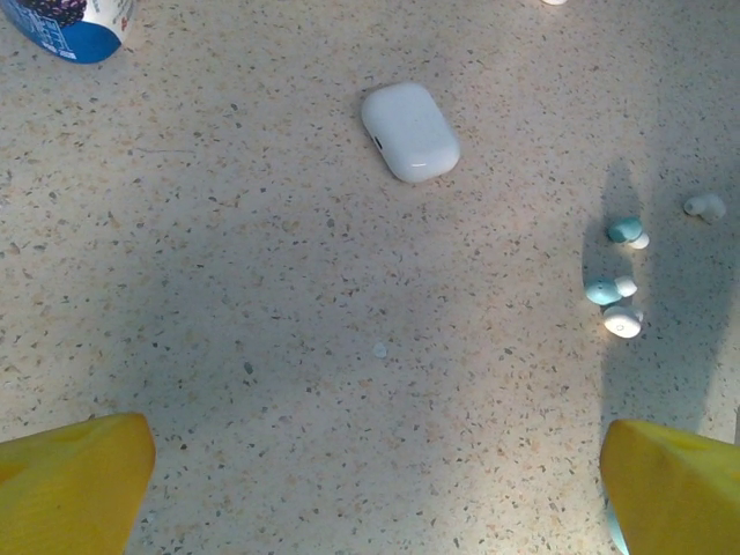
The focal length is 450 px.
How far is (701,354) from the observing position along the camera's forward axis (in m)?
0.282

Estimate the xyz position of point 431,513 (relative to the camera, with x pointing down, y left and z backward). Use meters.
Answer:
(0.110, -0.029, -0.207)

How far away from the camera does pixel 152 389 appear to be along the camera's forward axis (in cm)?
19.2

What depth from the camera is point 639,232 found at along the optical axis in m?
0.285

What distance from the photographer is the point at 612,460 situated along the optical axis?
0.275 feet

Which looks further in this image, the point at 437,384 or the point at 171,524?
the point at 437,384

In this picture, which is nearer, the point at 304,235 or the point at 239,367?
the point at 239,367

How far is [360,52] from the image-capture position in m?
0.283

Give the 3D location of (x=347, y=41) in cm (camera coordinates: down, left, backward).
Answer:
(-14.9, 1.4, -28.3)

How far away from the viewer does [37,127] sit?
213mm

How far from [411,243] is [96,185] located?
0.523 ft

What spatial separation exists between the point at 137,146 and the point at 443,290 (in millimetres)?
174

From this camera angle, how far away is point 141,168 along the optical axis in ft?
0.726

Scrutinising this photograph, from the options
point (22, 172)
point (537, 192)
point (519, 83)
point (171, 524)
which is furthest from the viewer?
point (519, 83)

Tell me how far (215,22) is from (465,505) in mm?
295

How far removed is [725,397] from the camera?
276 mm

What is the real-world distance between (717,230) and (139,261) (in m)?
0.378

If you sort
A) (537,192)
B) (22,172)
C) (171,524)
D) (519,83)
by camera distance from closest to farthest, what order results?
1. (171,524)
2. (22,172)
3. (537,192)
4. (519,83)

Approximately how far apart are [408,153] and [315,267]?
82 millimetres

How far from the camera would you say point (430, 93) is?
0.948 feet

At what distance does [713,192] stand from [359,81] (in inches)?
10.94

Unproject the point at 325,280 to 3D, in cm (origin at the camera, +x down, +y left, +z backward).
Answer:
(0.2, 2.3, -22.9)

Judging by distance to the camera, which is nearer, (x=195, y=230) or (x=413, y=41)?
(x=195, y=230)
